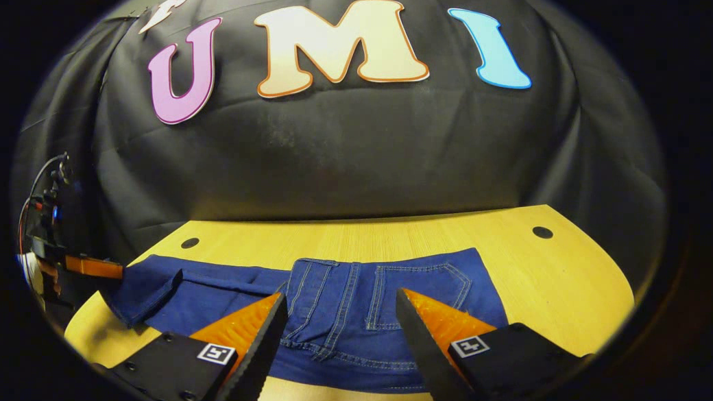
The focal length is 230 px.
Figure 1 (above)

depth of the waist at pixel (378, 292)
Close to 27.5 cm.
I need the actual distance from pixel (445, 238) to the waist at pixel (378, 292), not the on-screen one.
Somewhere around 21.4 cm.
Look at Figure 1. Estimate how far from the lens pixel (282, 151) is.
Estimated at 44.7 cm.
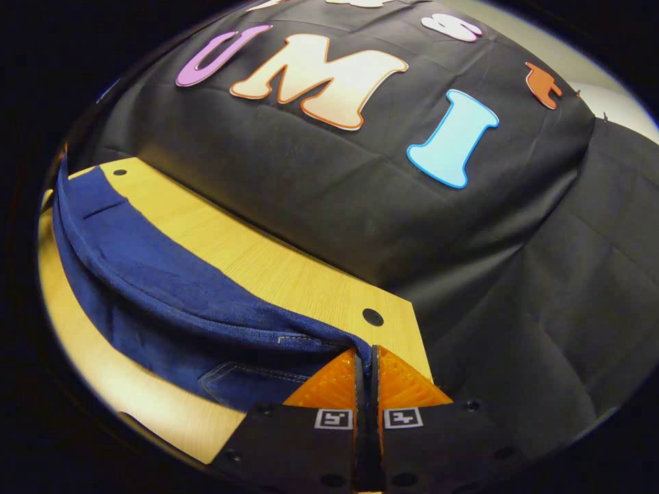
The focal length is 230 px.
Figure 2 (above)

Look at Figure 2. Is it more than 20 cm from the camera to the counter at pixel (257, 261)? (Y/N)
Y
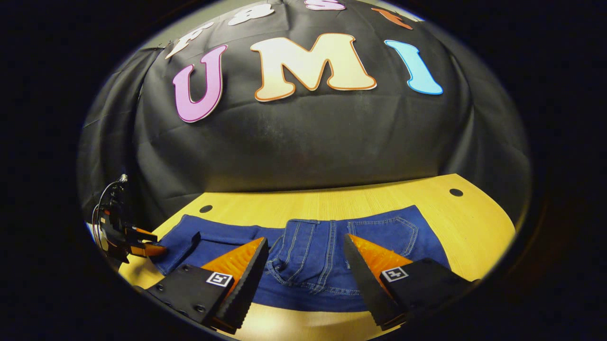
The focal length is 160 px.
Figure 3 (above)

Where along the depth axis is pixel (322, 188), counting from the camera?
I'd say 50.7 cm.
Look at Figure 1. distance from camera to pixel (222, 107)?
38.9 cm.
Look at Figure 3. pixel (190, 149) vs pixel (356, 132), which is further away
Pixel (190, 149) is further away.
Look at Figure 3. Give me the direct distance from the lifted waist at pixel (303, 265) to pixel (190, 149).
Straight line: 59.4 cm.
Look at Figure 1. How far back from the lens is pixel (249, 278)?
33.0 cm, roughly.
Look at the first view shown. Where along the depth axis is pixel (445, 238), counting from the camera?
Roughly 41.8 cm.
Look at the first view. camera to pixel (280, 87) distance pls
About 37.9 cm from the camera.
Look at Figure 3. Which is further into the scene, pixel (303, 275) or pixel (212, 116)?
That would be pixel (212, 116).
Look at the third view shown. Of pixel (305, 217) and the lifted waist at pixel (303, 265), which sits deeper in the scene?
That's pixel (305, 217).
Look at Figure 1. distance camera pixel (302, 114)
Depth: 40.8 cm.
